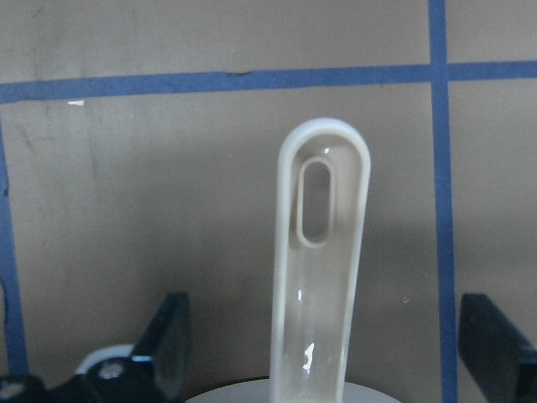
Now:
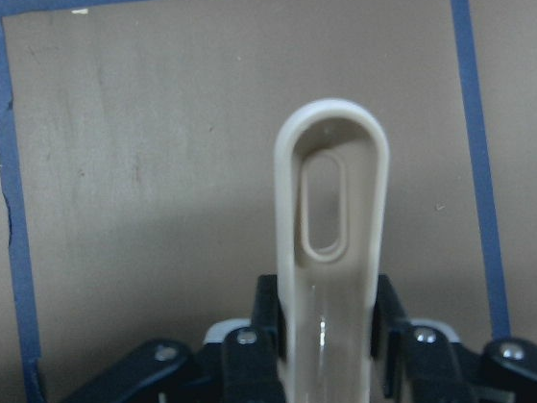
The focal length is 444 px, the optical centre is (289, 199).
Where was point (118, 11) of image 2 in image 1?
[114, 104]
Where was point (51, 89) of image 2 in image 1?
[47, 179]
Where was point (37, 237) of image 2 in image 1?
[34, 319]
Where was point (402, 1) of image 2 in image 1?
[388, 106]
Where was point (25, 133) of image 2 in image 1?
[21, 221]
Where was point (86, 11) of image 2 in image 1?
[83, 102]
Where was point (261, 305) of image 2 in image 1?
on the gripper
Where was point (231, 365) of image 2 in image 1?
on the gripper
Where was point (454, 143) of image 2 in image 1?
[426, 243]
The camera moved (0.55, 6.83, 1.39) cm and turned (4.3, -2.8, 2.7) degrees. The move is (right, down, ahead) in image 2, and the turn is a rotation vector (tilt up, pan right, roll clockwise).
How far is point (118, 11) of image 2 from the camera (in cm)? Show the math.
Match in image 1: (114, 104)
Lens distortion: small
With the camera's turn undone = (114, 104) rotated by (-4.3, 2.8, -2.7) degrees = (137, 147)
Disparity in y = 147 - 11 = 136 px
Pixels from centre = 147 - 199 = -52 px
Depth = (focal length · move down - pixels from centre · move ahead) / disparity = (444 · 6.83 - (-52) · 1.39) / 136 = (3032.52 - (-72.28)) / 136 = 3104.8 / 136 = 22.8 cm
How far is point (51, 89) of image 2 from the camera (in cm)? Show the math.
Match in image 1: (47, 179)
Lens distortion: small
With the camera's turn undone = (47, 179) rotated by (-4.3, 2.8, -2.7) degrees = (74, 223)
Disparity in y = 223 - 89 = 134 px
Pixels from centre = 223 - 199 = 24 px
Depth = (focal length · move down - pixels from centre · move ahead) / disparity = (444 · 6.83 - 24 · 1.39) / 134 = (3032.52 - 33.36) / 134 = 2999.16 / 134 = 22.4 cm
